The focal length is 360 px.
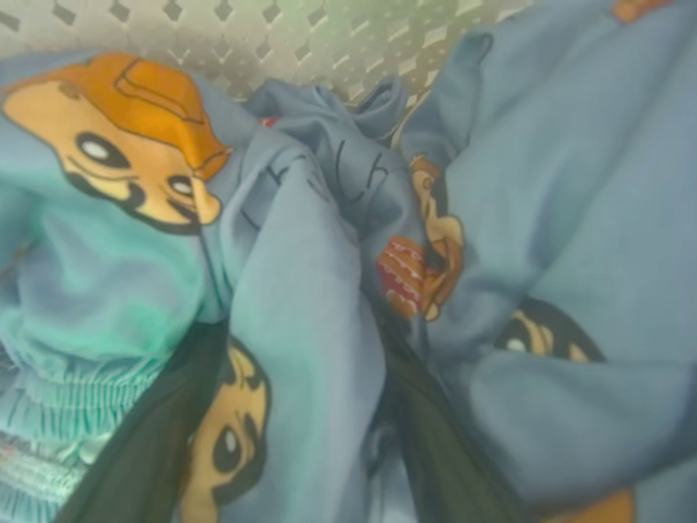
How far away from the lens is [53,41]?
0.10m

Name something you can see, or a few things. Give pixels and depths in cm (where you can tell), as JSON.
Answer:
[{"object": "basket", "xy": [289, 30], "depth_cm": 12.6}, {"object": "clothes", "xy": [600, 182]}]

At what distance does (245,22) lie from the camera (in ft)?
0.39

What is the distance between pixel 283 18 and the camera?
12.1 centimetres

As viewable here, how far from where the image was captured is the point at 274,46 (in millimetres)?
132
